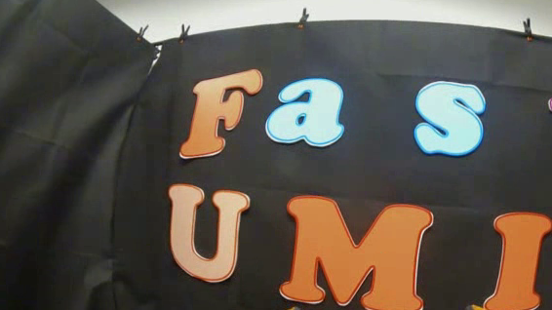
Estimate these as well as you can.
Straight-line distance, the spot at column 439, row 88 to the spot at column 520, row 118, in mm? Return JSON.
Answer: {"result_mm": 232}
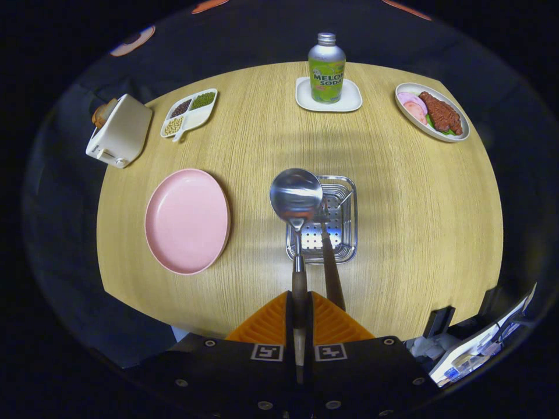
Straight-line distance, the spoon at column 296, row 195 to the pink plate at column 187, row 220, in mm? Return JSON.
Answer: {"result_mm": 264}
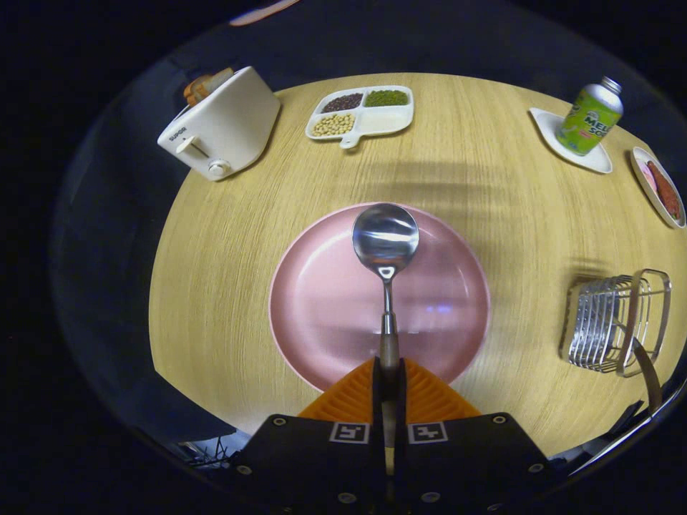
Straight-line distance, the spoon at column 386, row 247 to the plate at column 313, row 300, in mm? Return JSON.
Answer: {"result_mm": 123}
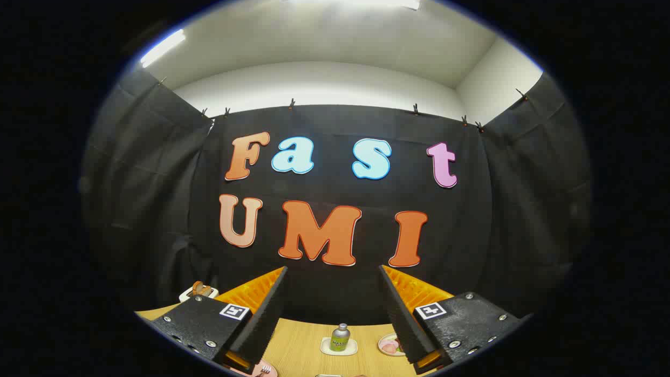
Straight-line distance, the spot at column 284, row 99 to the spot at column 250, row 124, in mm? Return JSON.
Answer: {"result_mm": 708}
